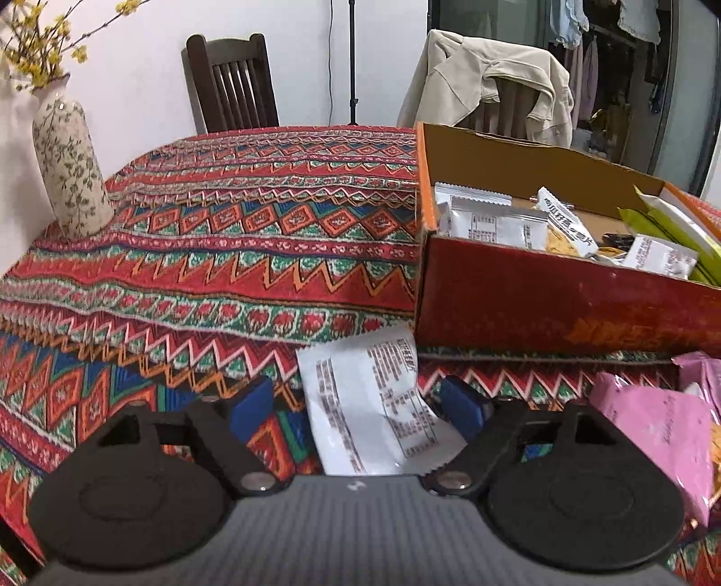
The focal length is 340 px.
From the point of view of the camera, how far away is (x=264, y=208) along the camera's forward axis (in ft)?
1.00

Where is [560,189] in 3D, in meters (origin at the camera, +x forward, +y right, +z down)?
(0.314, 0.227, -0.123)

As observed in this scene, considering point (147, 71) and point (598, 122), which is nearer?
point (147, 71)

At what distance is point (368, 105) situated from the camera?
5.006 ft

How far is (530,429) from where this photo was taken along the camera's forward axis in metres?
0.08

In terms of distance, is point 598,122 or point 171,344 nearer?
point 171,344

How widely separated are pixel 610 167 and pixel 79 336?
52.5 cm

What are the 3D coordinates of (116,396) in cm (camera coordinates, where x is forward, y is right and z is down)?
(14.8, -13.5, 5.3)

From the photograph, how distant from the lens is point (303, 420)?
0.493 ft

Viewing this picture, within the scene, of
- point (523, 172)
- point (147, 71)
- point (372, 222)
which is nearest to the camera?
point (372, 222)

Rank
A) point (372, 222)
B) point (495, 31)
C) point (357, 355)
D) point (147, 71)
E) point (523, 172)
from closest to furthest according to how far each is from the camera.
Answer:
point (357, 355)
point (372, 222)
point (523, 172)
point (147, 71)
point (495, 31)

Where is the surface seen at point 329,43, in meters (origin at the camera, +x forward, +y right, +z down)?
(1.269, -0.136, -1.234)

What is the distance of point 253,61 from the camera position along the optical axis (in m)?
0.81

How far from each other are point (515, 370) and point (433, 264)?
8.1cm

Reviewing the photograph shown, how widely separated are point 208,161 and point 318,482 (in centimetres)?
49.4

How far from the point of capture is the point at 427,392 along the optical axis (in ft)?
0.53

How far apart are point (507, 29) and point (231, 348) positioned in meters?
2.12

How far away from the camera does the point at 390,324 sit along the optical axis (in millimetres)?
196

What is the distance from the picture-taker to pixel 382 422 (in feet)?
0.47

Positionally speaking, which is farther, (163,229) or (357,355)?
(163,229)

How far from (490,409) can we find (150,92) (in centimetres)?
72.3

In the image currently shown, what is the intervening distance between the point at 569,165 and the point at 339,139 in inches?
13.05

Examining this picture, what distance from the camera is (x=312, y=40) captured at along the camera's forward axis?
3.785 ft
